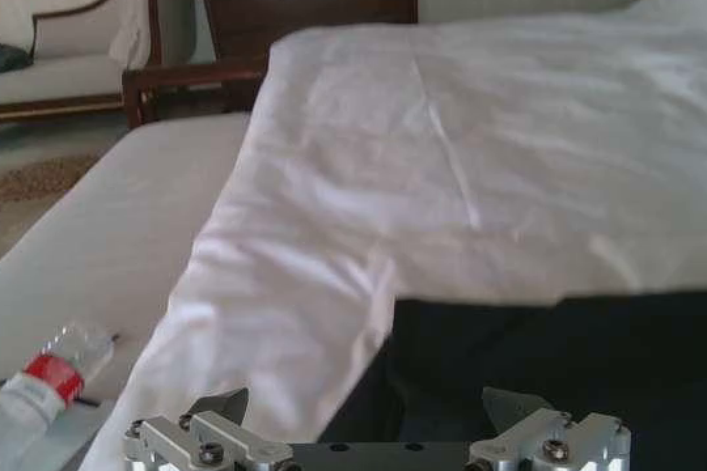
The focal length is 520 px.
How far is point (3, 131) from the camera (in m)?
3.328
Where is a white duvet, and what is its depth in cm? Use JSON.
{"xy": [538, 158], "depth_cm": 61.9}
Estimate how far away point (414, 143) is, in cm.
68.4
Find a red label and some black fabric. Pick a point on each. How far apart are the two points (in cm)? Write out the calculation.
Red label: pixel (53, 370), depth ≈ 55.4 cm
Black fabric: pixel (657, 361), depth ≈ 31.9 cm
Difference in the image plane ≈ 51.0 cm
Depth difference = 55.4 - 31.9 = 23.5 cm
Straight-line distance = √(difference in the image plane² + depth difference²) = √(51.0² + 23.5²) = 56.2 cm
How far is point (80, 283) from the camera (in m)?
0.819
